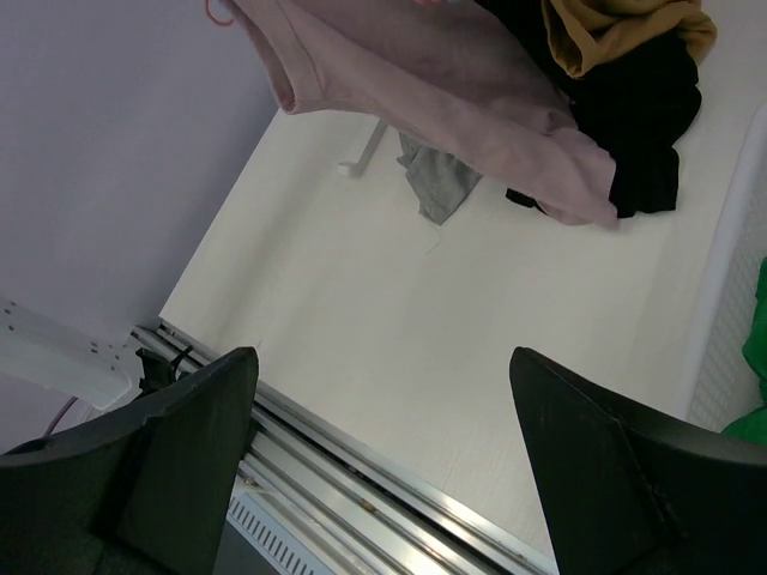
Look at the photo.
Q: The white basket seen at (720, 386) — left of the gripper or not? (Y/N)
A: N.
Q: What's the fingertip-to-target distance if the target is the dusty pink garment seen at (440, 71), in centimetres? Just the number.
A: 38.7
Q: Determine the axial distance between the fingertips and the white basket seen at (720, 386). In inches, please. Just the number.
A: 3.4
